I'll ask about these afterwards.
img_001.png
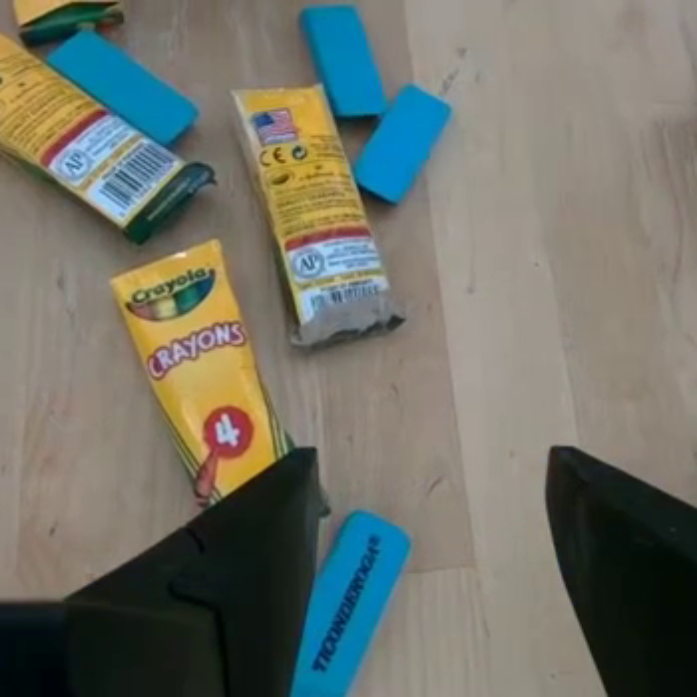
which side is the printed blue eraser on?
left
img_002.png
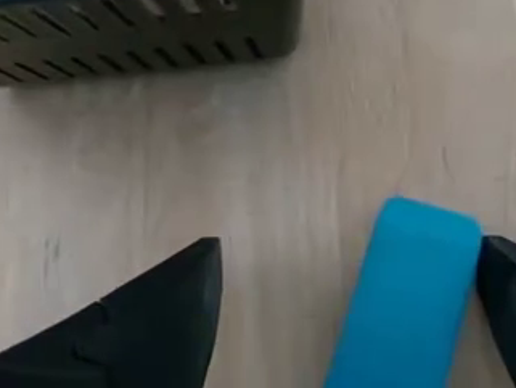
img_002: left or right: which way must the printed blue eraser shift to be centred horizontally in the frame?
left
